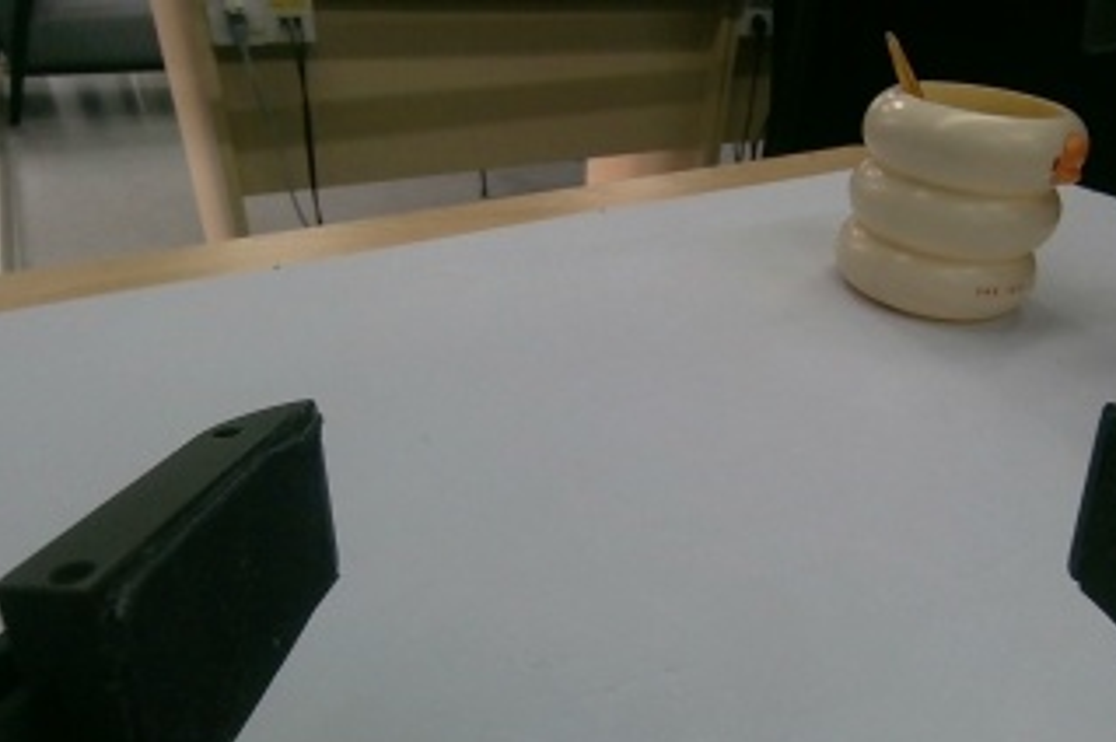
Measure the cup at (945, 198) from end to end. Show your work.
Real size ≈ 9.9 cm
Endpoints: (851, 177), (1056, 223)
Size in the image = √((1056 − 851)² + (223 − 177)²) = 210 px
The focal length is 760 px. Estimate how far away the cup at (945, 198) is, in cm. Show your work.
Depth = focal length × real size ÷ size in the image = 760 × 9.9 ÷ 210 = 35.8 cm
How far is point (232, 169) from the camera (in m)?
1.44
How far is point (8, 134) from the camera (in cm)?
281.1
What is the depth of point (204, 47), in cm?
131.8
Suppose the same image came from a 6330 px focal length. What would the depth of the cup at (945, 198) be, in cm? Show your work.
Depth = focal length × real size ÷ size in the image = 6330 × 9.9 ÷ 210 = 298.4 cm
